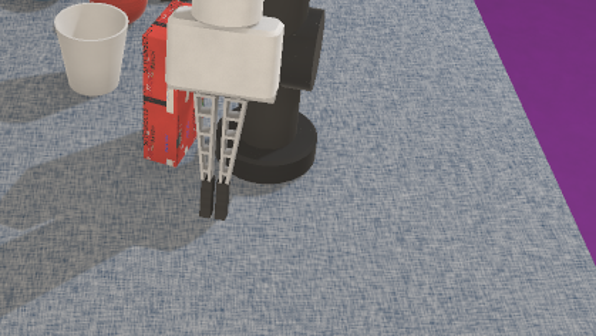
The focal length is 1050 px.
How far do you reckon the spot at 423,86 is from the cup at 91,57? Tell me briefly. -> Estimated: 0.44 metres.
How far does the spot at 290,42 sit from the spot at 84,70? Answer in a sentence. -> That's roughly 0.31 metres.
Let me know whether the cup at 91,57 is farther from the camera than 0.6 metres. -> Yes.
Report the depth value at the spot at 108,9. Tell me briefly. -> Somewhere near 1.32 metres.
The spot at 290,42 closer than the spot at 423,86? -> Yes.
Distance, the spot at 64,87 to the spot at 160,59? Tell me briefly. -> ~0.24 metres
Does the spot at 164,84 fall at a range of less than 3 metres from the camera? -> Yes.
